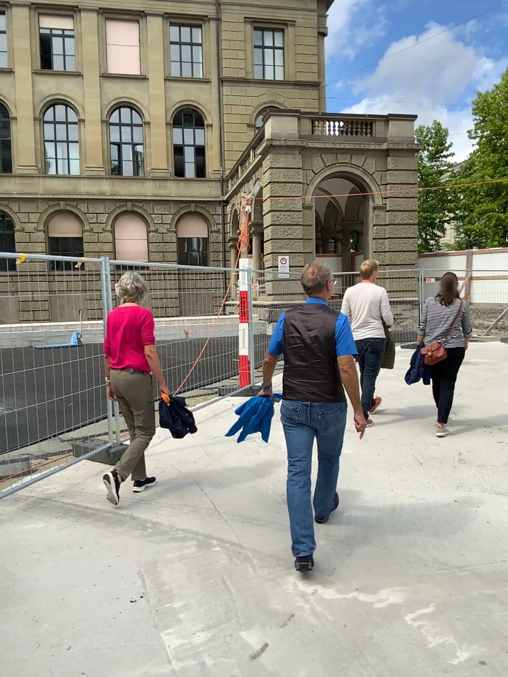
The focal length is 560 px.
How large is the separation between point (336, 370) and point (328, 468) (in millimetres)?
791

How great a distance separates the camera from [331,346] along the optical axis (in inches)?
125

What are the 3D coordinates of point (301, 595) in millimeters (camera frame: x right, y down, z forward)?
(236, 1313, 2857)

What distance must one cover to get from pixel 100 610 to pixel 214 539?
2.96 ft

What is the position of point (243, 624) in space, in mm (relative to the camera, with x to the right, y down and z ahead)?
(-55, 1349, 2639)

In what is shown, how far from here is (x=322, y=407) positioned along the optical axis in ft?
10.5

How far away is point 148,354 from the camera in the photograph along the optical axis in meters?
4.38

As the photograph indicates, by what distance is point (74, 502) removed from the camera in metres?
4.39

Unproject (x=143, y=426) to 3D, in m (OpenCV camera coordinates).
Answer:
(-0.88, 0.70, 4.40)

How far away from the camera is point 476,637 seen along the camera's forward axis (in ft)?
8.05

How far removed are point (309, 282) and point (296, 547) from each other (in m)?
1.47

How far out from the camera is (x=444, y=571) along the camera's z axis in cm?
303

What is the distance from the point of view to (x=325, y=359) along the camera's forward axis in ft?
10.4

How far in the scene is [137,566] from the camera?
10.7 feet

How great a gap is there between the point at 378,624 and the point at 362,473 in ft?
6.95

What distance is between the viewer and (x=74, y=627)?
2.70 metres

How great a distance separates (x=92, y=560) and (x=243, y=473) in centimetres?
169
